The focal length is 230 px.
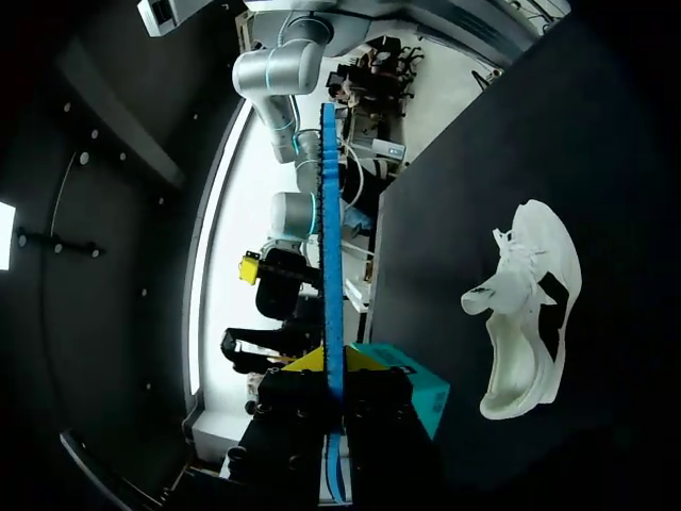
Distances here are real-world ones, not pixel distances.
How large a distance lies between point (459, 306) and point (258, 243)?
3.020 metres

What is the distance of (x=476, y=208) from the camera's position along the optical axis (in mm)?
400

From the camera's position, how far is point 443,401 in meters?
0.373

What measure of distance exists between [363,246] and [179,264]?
265.2cm

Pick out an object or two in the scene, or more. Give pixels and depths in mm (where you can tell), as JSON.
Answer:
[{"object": "insole", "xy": [333, 266]}, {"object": "shoe", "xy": [527, 308], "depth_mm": 173}]

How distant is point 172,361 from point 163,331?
1.558 ft

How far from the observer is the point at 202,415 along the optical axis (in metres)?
2.531

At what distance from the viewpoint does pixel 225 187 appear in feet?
10.066

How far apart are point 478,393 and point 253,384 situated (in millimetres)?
3458

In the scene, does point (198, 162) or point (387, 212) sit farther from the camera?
point (198, 162)

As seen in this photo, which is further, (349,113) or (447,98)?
(349,113)

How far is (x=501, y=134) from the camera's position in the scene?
0.306m

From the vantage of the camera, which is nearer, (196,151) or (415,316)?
(415,316)

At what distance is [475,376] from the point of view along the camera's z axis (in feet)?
1.060

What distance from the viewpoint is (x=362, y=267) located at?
333.9 cm

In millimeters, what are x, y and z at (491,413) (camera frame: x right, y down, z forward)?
(173, 173, 166)

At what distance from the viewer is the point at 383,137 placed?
10.594ft

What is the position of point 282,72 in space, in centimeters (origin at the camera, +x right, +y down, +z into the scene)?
(-11.1, -37.2, 31.9)
